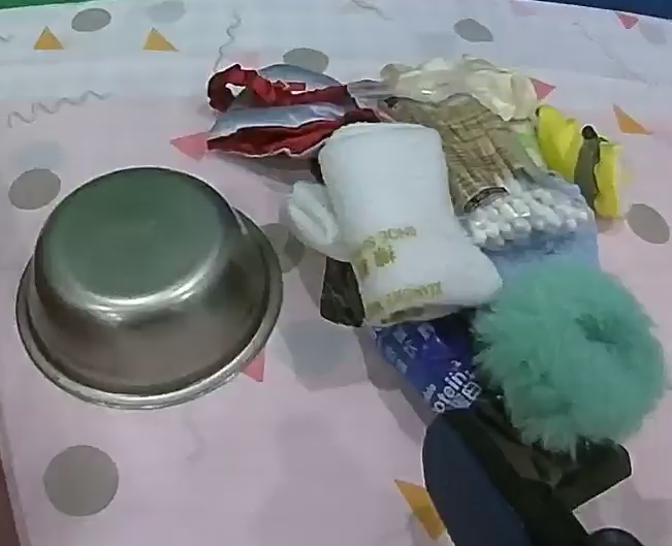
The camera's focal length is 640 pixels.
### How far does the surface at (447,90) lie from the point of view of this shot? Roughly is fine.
13 inches

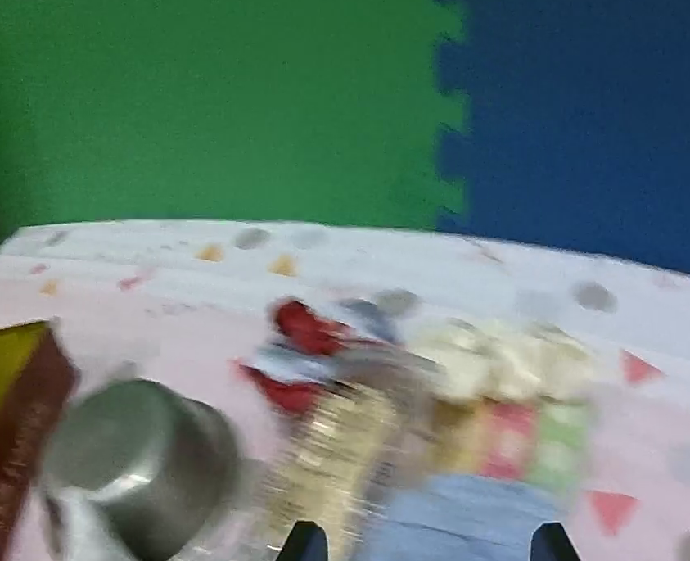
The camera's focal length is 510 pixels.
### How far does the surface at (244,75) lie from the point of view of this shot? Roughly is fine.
17 inches

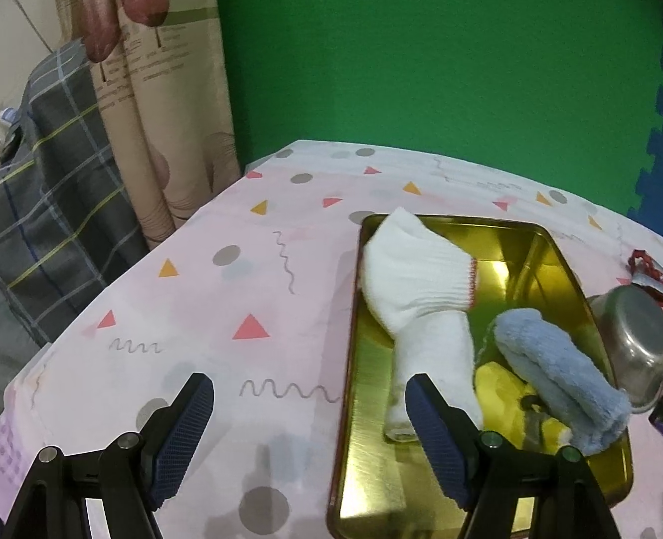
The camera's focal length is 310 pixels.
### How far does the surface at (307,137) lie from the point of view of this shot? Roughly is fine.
22 inches

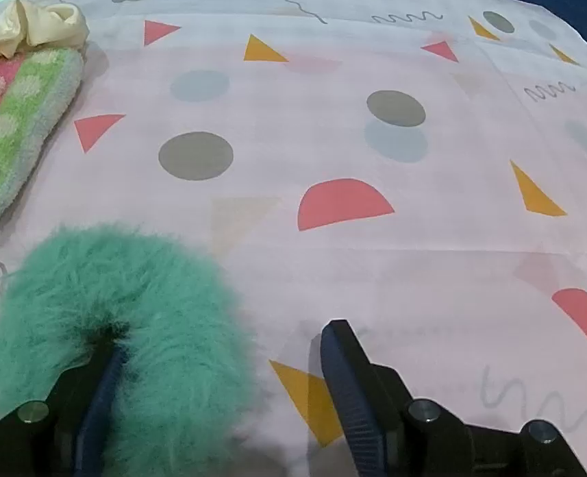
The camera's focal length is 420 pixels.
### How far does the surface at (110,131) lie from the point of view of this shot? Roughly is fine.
7 inches

